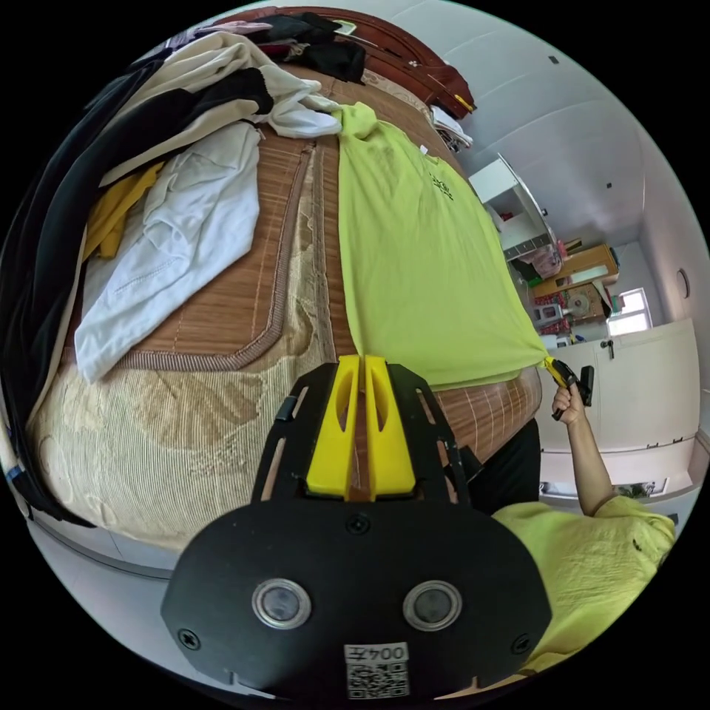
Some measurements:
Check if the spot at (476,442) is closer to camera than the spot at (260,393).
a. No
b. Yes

a. No

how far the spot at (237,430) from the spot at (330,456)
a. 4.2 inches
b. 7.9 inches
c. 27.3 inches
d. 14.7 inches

a. 4.2 inches

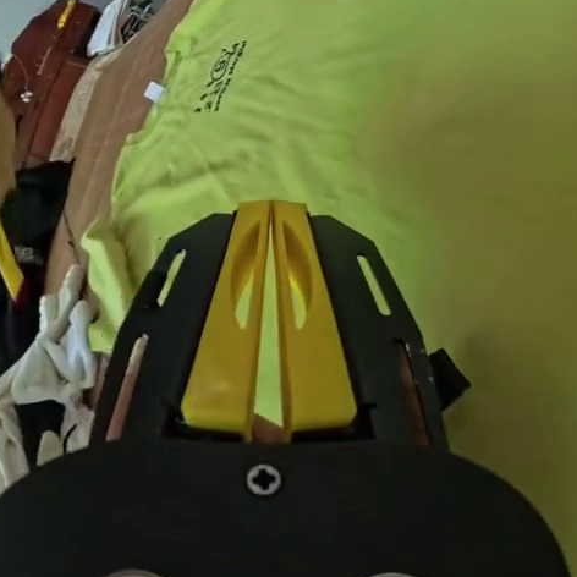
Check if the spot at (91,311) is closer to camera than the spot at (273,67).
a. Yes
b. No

b. No

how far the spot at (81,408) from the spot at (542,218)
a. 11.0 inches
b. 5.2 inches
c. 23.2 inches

c. 23.2 inches

